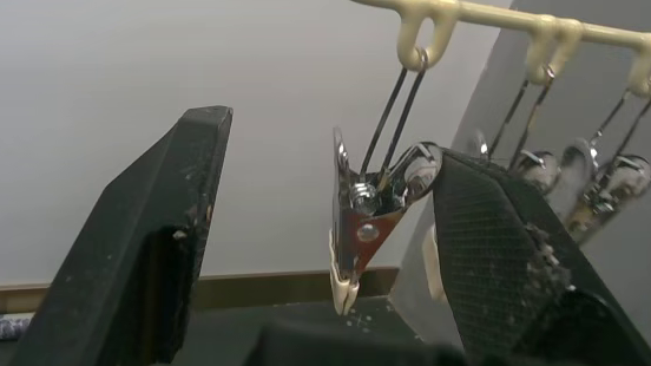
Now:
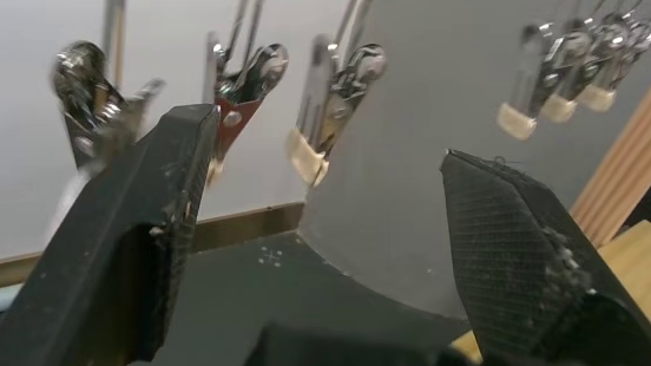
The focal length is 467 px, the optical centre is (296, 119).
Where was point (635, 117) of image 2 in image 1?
out of view
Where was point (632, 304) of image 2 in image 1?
on the gripper
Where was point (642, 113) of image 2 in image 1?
out of view
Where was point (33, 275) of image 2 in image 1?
on the gripper
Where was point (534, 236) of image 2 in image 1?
on the gripper
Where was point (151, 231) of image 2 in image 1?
on the gripper
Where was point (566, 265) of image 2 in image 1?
on the gripper
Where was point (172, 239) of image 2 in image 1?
on the gripper
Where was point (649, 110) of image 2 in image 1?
out of view
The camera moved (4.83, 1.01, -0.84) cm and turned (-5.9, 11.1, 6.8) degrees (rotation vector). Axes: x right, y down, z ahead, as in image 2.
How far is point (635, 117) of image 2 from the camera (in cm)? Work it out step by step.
Same point in image 1: out of view, so can't triangulate
Estimated depth ≈ 44.4 cm
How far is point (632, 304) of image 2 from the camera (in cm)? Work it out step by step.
Same point in image 1: it moves with the camera, so can't triangulate
Estimated depth ≈ 6.3 cm
